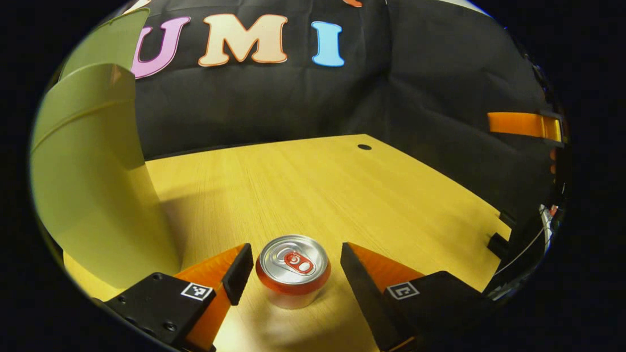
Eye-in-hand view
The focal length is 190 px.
Quick one: depth of point x=193, y=117?
51.1 cm

Along the viewing direction, how far away is point x=195, y=247?
20.3 cm

Would you say point x=395, y=190 lies more than 20 cm from where the camera is? Yes or no?
yes

Checking: how far is point x=414, y=150 from my camera right now?
76.9 cm

How much more distant from the viewpoint is point x=375, y=45 than point x=224, y=87?
8.6 cm

How far is the upright pop can located at x=293, y=270 from where the picture was taken?
11.1 cm

So how far is the upright pop can located at x=293, y=270 from point x=375, y=45?
95.9 cm

I need the actual distance from point x=193, y=117 to point x=395, y=190, not the on-screen one.
68.6 cm

